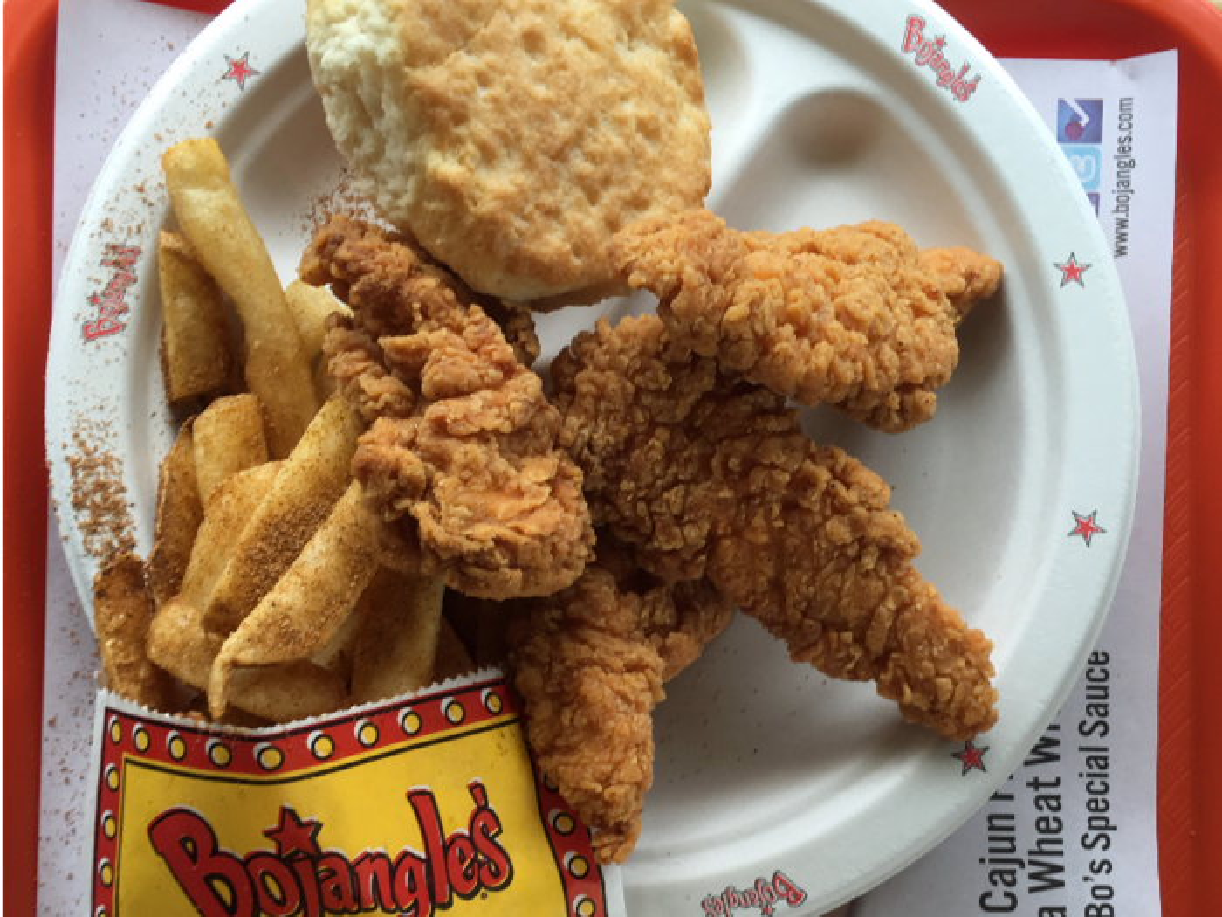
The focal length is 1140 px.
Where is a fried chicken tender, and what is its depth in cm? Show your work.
Location: (765, 519)
Edges: (566, 351), (995, 718)
Apparent size = √((995 − 566)² + (718 − 351)²) = 565 px
True size ≈ 12.0 cm
Distance from the camera = focal length × true size / apparent size = 1140 × 12.0 / 565 = 24.2 cm
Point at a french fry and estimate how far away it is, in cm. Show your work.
Location: (245, 285)
Edges: (185, 142), (301, 435)
Apparent size = √((301 − 185)² + (435 − 142)²) = 315 px
True size ≈ 6.9 cm
Distance from the camera = focal length × true size / apparent size = 1140 × 6.9 / 315 = 25.0 cm
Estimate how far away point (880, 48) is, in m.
0.28
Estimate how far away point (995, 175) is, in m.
0.28
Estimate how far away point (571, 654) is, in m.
0.24
